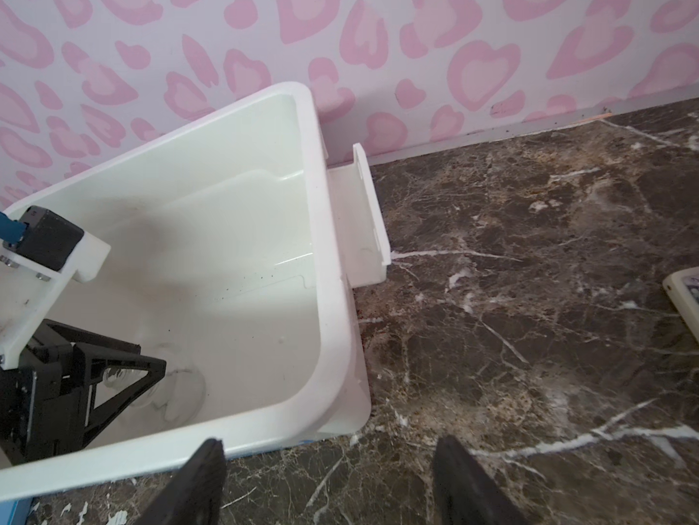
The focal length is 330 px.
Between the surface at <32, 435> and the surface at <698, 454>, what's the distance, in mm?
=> 410 mm.
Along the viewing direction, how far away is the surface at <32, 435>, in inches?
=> 7.0 in.
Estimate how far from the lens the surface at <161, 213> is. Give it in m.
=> 0.311 m.
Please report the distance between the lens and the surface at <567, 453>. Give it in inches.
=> 9.3 in.
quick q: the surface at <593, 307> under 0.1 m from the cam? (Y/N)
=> N.
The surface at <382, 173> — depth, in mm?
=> 418 mm.
